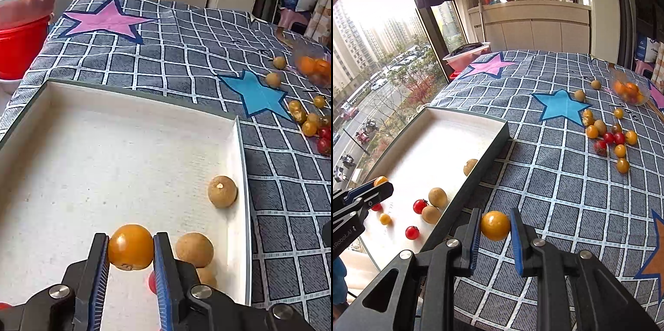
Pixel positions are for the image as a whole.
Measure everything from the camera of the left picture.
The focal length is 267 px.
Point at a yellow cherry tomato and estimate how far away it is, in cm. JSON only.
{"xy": [130, 246], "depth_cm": 11.3}
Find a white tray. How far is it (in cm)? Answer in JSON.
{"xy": [60, 92], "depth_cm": 27.9}
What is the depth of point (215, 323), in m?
0.06
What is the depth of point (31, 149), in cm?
24.8
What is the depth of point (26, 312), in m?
0.07
